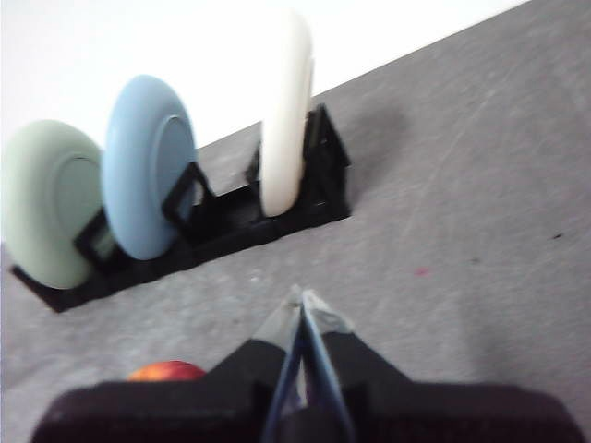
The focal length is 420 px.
<question>Position of the apple w.r.t. the fingertips, camera axes x right, y down, z forward, in centimetres.</question>
<answer>(-7.5, 6.0, 10.7)</answer>
